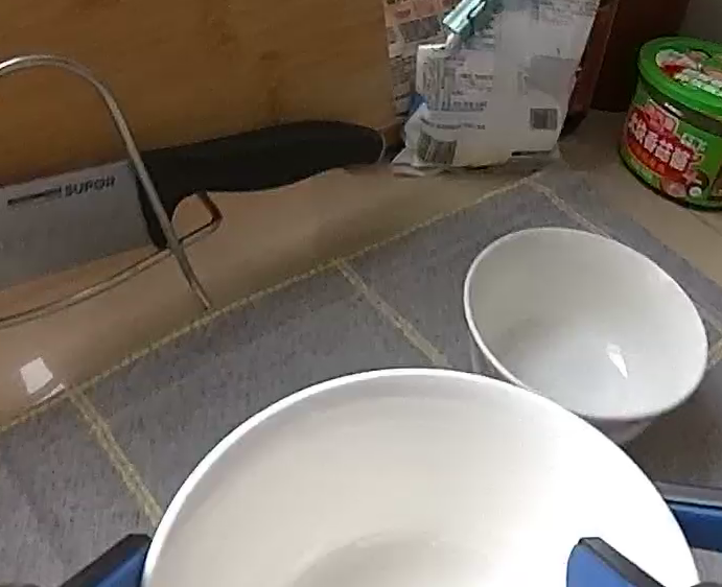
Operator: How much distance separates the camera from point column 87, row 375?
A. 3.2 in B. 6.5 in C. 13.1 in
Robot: C.
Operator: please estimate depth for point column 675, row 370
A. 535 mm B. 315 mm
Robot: B.
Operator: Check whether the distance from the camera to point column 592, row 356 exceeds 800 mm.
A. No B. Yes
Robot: A.
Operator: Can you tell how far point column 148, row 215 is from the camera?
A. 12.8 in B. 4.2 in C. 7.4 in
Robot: A.
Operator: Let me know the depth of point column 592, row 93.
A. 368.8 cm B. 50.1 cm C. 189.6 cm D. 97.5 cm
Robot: B.
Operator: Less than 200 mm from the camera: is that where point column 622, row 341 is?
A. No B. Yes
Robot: A.
